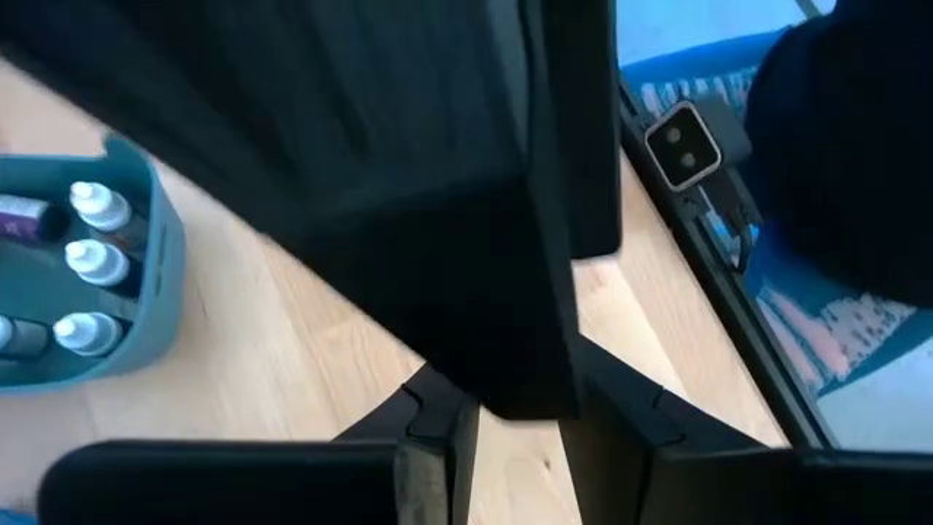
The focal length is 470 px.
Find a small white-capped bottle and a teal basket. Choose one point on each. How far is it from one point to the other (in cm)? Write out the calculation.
Small white-capped bottle: pixel (89, 330), depth ≈ 18.7 cm
Teal basket: pixel (44, 292), depth ≈ 22.3 cm
Difference in the image plane ≈ 5.3 cm
Depth difference = 22.3 − 18.7 = 3.6 cm
Distance = √(difference in the image plane² + depth difference²) = √(5.3² + 3.6²) = 6.4 cm
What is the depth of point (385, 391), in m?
0.24
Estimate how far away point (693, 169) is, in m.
0.28
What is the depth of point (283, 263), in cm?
25.3
